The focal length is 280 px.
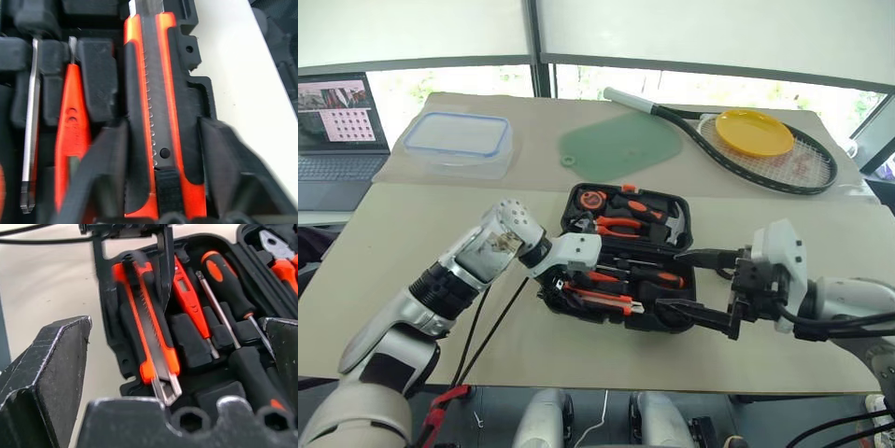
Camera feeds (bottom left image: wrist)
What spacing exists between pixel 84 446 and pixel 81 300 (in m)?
0.26

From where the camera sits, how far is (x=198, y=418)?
5.6 cm

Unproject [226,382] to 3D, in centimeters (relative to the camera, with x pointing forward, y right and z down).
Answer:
(21.7, 6.0, 3.5)

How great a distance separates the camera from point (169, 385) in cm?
20.6

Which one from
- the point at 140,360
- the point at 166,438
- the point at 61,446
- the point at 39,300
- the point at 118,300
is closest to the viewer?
the point at 166,438

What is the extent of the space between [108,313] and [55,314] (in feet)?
0.26

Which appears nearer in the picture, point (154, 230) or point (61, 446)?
point (61, 446)

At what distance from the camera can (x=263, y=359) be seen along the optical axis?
0.710 ft

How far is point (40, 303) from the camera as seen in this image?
30.3 centimetres

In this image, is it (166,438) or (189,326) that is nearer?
(166,438)

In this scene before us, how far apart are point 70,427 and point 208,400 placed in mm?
144

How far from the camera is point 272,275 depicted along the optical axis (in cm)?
25.1

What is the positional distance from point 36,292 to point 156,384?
187 millimetres

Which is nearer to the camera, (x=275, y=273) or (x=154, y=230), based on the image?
(x=154, y=230)

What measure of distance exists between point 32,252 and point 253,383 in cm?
29.7

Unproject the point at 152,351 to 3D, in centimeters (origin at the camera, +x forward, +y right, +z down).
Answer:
(21.7, 0.3, 1.1)

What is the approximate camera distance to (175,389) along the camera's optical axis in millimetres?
201

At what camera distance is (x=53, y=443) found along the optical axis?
0.07 m

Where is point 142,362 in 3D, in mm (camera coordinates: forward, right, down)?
(211, -4, 19)

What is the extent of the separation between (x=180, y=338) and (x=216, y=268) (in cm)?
8.3

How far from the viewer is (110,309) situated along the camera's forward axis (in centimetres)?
24.5

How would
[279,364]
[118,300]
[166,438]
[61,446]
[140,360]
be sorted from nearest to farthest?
[166,438], [61,446], [279,364], [140,360], [118,300]

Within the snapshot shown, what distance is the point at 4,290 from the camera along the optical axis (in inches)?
12.58
